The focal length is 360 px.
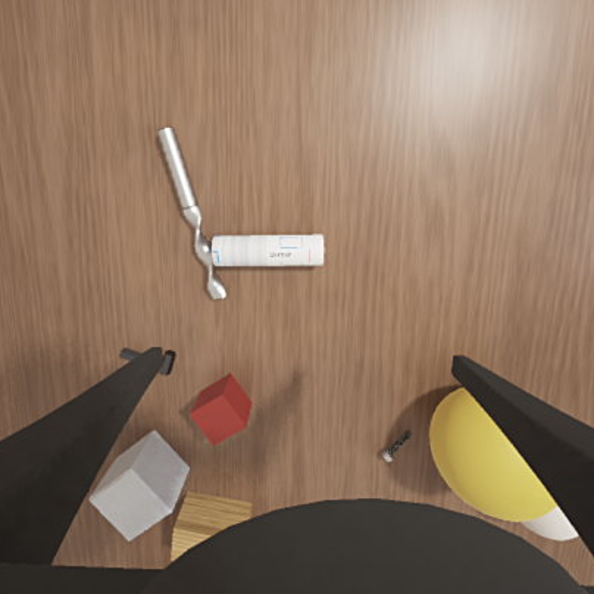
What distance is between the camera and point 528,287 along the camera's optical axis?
8.92 inches

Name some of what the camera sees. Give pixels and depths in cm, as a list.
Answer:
- hex key [168, 359]: 23.6 cm
- ball [484, 462]: 19.3 cm
- block [205, 519]: 25.7 cm
- cube [221, 409]: 22.5 cm
- bolt [396, 446]: 25.5 cm
- battery [268, 250]: 20.2 cm

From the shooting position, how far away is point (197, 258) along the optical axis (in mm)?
222

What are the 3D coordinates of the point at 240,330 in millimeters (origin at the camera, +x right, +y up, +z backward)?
(-39, -20, -237)

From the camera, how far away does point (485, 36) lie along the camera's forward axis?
0.184m

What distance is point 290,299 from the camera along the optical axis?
0.230 metres

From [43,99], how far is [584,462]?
0.284 meters

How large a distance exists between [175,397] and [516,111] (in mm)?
276

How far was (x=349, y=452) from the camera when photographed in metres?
0.263

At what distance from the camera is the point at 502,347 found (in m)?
0.238

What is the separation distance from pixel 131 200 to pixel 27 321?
11.5 centimetres

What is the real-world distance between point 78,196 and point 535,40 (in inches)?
10.98

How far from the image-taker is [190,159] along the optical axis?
0.204 m

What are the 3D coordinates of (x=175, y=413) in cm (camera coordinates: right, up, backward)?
(-8.7, -8.0, -25.6)

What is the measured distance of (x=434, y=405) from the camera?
0.824ft
